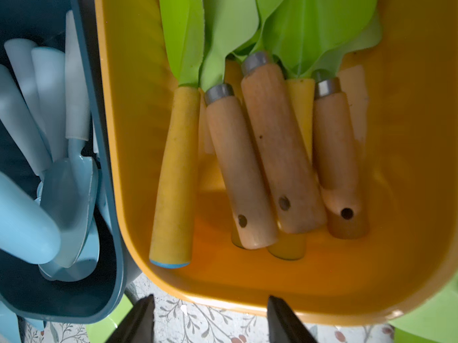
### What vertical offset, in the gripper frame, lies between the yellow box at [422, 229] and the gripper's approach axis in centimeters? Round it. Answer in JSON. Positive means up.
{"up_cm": 3}

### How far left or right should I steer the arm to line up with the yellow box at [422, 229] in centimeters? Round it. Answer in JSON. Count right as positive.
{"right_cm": 9}

